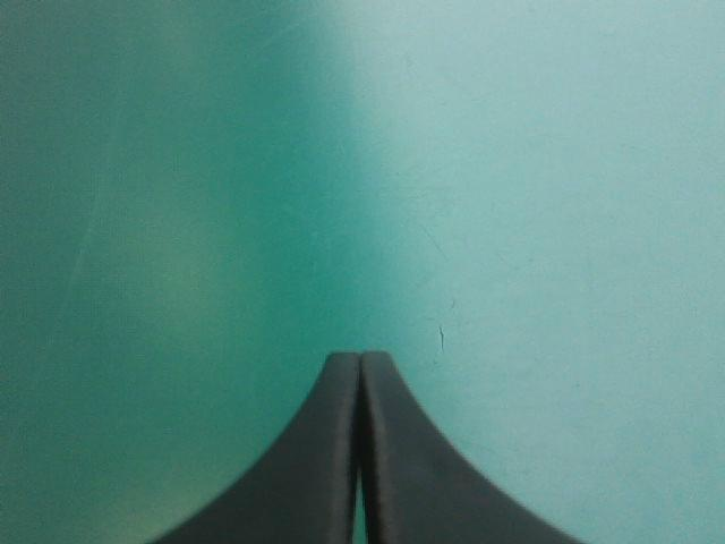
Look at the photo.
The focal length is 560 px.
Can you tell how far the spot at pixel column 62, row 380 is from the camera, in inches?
9.7
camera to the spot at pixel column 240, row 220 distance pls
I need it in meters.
0.275
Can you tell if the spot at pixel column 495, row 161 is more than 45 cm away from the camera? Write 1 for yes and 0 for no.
0
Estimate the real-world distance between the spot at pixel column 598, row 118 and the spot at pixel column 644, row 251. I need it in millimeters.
73
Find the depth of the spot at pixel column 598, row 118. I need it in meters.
0.275
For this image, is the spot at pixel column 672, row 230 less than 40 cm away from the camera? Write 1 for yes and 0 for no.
1
